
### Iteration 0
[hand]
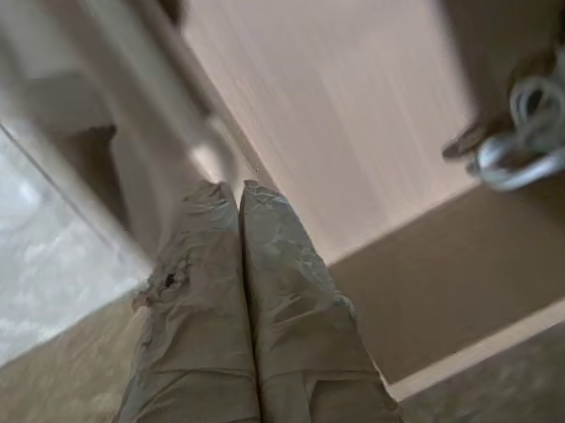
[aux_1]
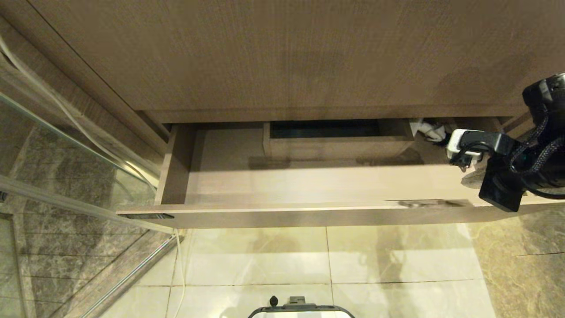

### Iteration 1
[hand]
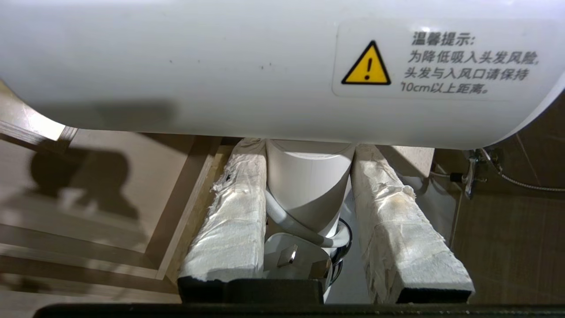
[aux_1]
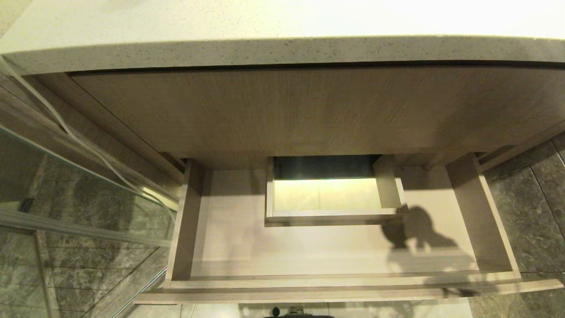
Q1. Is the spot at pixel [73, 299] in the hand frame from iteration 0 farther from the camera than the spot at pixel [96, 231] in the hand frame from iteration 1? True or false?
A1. true

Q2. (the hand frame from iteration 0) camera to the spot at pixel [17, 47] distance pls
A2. approx. 507 millimeters

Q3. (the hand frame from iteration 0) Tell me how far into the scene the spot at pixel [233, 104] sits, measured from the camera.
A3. approx. 336 millimeters

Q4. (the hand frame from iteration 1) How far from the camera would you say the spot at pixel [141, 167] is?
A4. approx. 637 millimeters

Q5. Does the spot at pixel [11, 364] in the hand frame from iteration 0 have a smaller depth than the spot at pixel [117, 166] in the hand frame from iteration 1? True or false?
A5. false

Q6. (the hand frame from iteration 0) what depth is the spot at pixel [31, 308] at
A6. approx. 695 millimeters

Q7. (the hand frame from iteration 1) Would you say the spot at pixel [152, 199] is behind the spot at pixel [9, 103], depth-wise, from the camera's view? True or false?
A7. true

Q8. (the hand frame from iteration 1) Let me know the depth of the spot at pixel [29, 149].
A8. approx. 516 millimeters

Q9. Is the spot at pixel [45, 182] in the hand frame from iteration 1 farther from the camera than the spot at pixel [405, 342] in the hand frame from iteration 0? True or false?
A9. true

